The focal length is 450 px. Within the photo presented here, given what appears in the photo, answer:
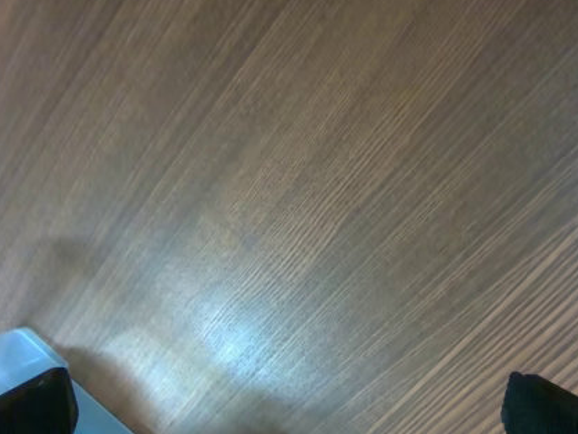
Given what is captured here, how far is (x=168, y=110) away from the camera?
14.88 inches

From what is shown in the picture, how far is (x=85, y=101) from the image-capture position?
0.404 meters

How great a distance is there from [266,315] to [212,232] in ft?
0.269

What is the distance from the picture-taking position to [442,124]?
12.13 inches

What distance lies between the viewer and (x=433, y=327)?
0.324 m

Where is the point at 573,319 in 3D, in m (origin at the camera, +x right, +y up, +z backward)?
(0.191, -0.069, -0.294)

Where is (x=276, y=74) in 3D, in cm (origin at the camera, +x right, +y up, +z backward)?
(-0.9, 10.8, -34.4)

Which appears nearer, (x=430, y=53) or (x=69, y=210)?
(x=430, y=53)

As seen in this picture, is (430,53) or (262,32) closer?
(430,53)

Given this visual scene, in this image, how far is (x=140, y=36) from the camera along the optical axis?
0.379 meters

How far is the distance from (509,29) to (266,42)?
16.9cm

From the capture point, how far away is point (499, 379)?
313 mm

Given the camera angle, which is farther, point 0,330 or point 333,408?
point 0,330

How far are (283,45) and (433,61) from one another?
0.110 metres

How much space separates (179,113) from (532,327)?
1.028 feet

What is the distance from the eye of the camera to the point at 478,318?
313mm

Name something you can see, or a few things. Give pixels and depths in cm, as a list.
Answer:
- soft pale sheen (230,325): 38.0 cm

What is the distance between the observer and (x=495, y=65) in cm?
29.4
